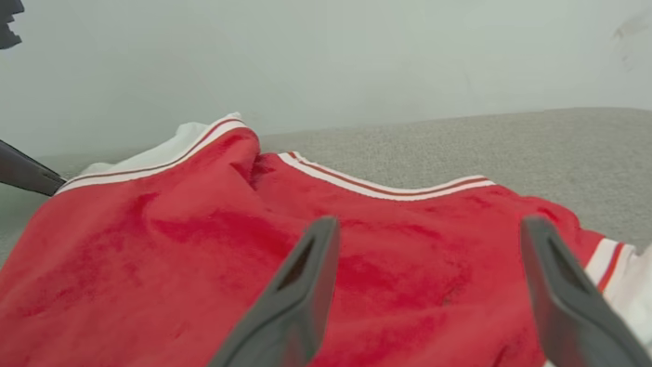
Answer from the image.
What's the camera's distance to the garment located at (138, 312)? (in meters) roughly 0.21m
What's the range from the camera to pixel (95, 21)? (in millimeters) roughly 566mm
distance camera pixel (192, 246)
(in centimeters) roughly 25cm
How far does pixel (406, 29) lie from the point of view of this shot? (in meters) roughly 0.54m
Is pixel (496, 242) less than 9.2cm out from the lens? no
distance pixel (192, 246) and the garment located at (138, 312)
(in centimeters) roughly 5cm
